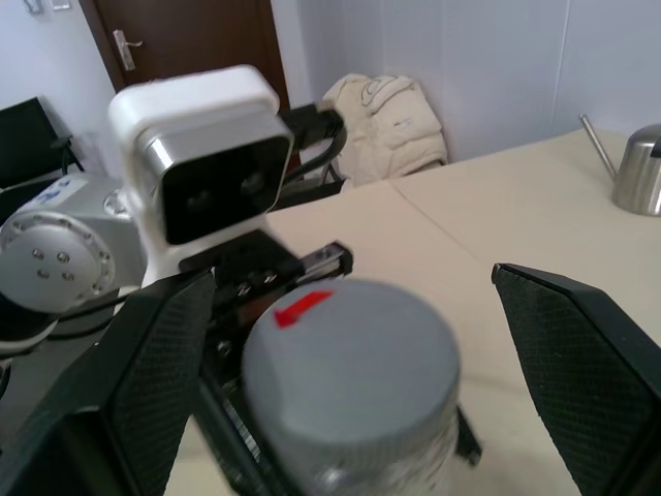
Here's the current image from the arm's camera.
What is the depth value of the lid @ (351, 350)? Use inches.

3.5 in.

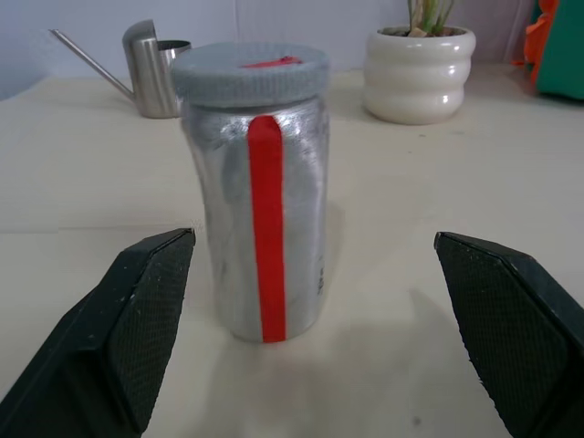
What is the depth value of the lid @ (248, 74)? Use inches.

3.8 in.

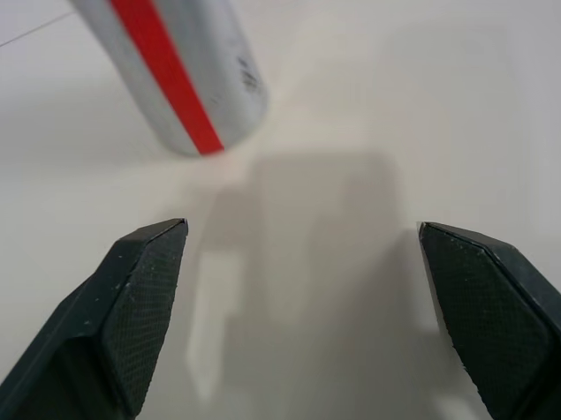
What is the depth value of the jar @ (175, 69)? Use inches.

4.1 in.

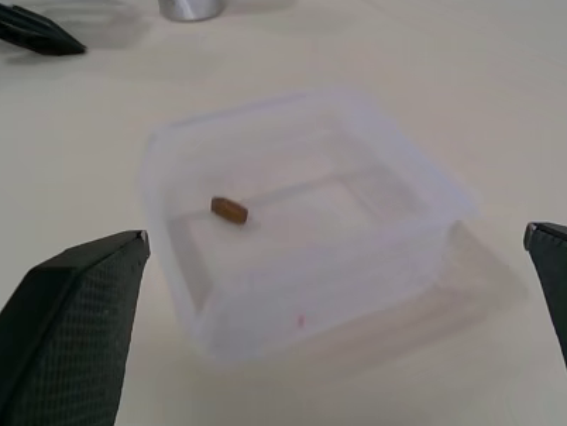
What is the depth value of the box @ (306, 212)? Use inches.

10.5 in.

